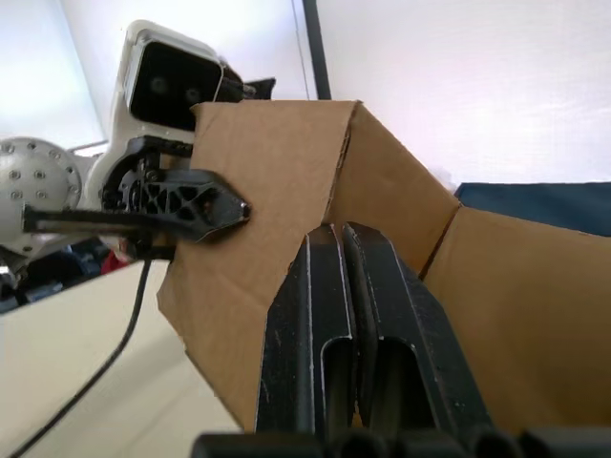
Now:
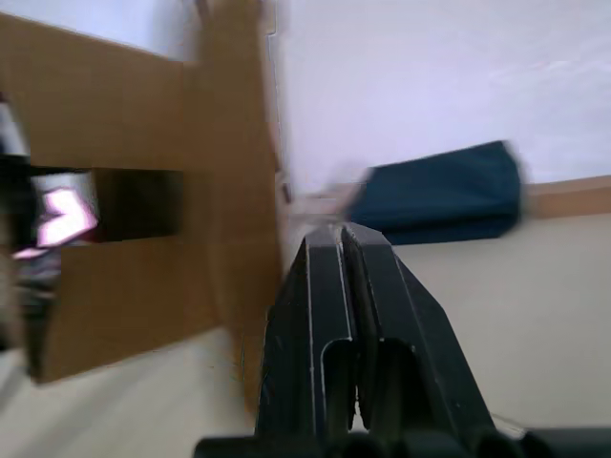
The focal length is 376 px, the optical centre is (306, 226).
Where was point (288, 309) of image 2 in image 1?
on the gripper
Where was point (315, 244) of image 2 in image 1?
on the gripper
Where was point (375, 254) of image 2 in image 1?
on the gripper
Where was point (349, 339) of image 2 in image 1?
on the gripper
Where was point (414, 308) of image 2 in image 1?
on the gripper
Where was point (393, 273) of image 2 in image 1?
on the gripper
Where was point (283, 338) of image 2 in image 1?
on the gripper
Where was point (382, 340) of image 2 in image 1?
on the gripper
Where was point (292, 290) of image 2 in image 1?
on the gripper
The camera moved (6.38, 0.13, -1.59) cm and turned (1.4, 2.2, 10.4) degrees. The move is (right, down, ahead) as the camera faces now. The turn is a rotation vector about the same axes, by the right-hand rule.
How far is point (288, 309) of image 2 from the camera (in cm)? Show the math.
In image 1: it moves with the camera, so can't triangulate
Depth by eye ≈ 6.6 cm
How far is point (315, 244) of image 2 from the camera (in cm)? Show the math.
In image 1: it moves with the camera, so can't triangulate
Depth by eye ≈ 7.9 cm
